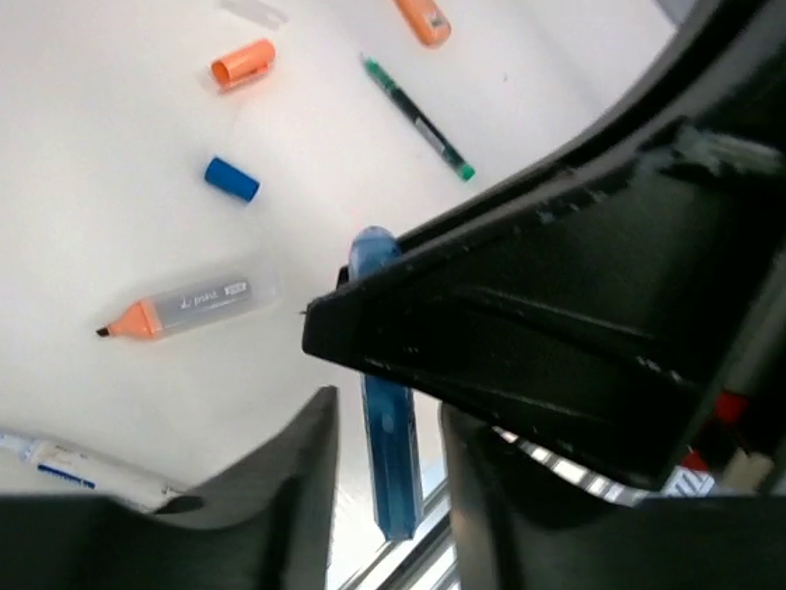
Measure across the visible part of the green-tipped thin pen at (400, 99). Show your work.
Physical span ≈ 12.1 cm
Edges: (362, 57), (469, 177)
Apparent span = sqrt((469 - 362)^2 + (177 - 57)^2) = 161 px
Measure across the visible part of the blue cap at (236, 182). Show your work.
Physical span ≈ 3.2 cm
Edges: (207, 167), (255, 193)
Apparent span = sqrt((255 - 207)^2 + (193 - 167)^2) = 55 px
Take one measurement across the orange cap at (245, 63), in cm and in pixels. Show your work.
Physical span ≈ 4.4 cm
Edges: (215, 77), (275, 50)
Apparent span = sqrt((275 - 215)^2 + (77 - 50)^2) = 66 px
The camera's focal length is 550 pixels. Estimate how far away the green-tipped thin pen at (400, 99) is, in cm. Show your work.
Distance = focal length * physical span / apparent span = 550 * 12.1 / 161 = 41.3 cm
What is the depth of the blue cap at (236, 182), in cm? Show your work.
Distance = focal length * physical span / apparent span = 550 * 3.2 / 55 = 32.0 cm
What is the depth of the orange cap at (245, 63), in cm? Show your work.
Distance = focal length * physical span / apparent span = 550 * 4.4 / 66 = 36.7 cm
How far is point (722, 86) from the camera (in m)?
0.088
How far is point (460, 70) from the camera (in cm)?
43.9
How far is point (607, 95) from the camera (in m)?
0.497
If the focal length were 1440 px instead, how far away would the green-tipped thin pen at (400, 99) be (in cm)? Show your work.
Distance = focal length * physical span / apparent span = 1440 * 12.1 / 161 = 108.2 cm
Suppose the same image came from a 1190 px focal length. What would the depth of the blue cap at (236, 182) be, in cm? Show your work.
Distance = focal length * physical span / apparent span = 1190 * 3.2 / 55 = 69.2 cm
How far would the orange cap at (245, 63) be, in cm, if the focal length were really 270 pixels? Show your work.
Distance = focal length * physical span / apparent span = 270 * 4.4 / 66 = 18.0 cm
